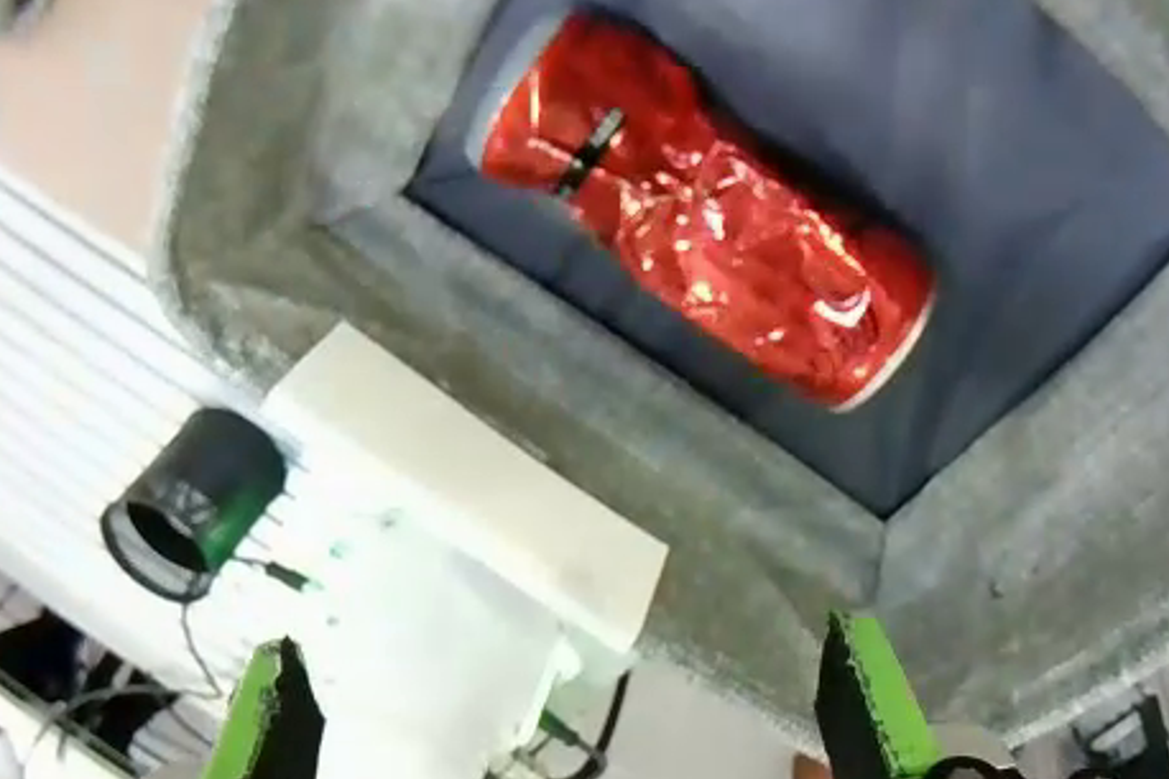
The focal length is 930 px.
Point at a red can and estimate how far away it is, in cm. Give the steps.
Position in the image: (603, 126)
Opposite edges: (521, 71), (908, 351)
Apparent size = sqrt((908 - 521)**2 + (351 - 71)**2) = 478 px
Physical size ~ 12.1 cm
Distance from the camera = focal length * physical size / apparent size = 930 * 12.1 / 478 = 23.5 cm
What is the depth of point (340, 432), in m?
0.26
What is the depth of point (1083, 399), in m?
0.26
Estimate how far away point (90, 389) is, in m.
0.60
